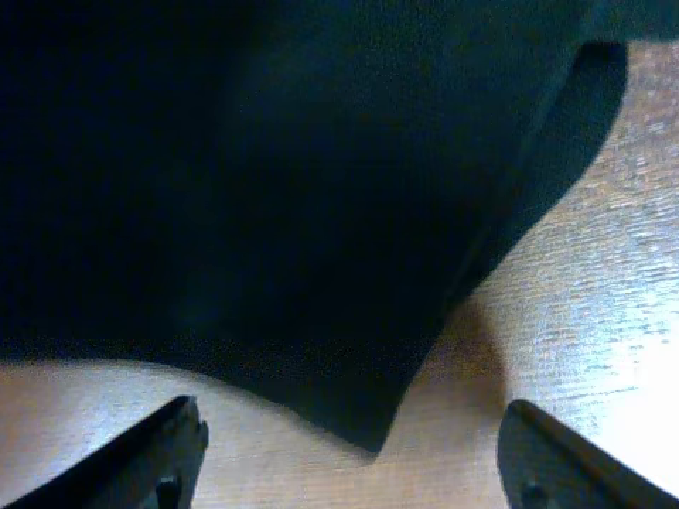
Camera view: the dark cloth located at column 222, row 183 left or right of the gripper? Left for the dark cloth located at column 222, row 183.
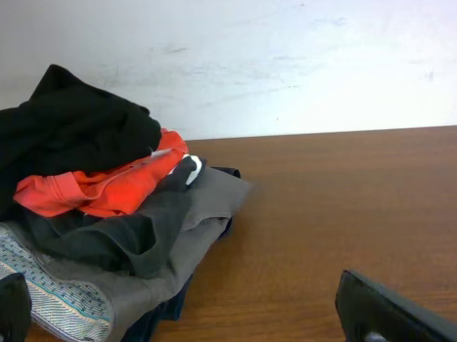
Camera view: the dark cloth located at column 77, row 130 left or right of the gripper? Left for the dark cloth located at column 77, row 130.
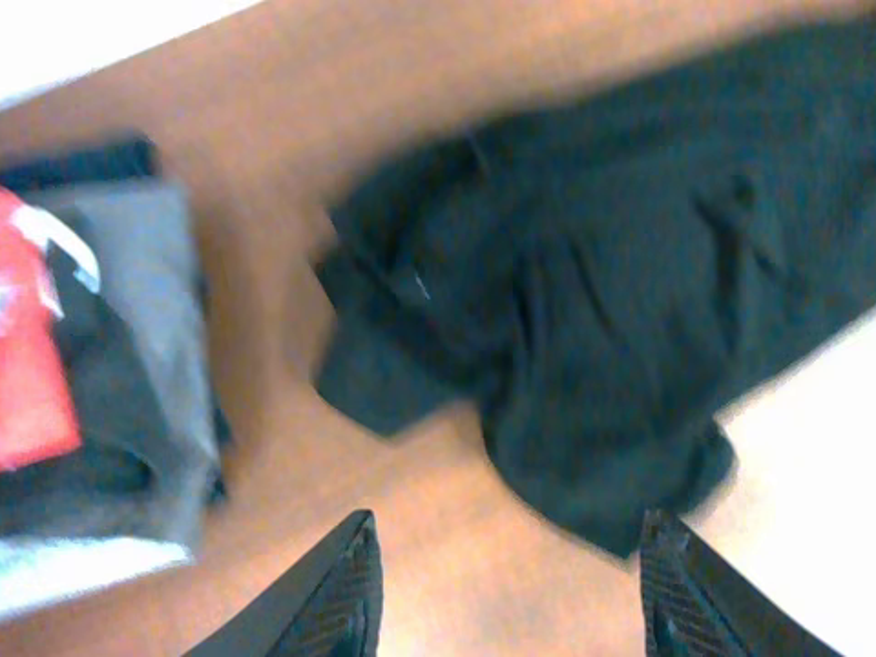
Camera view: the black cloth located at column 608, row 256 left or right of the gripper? Right for the black cloth located at column 608, row 256.
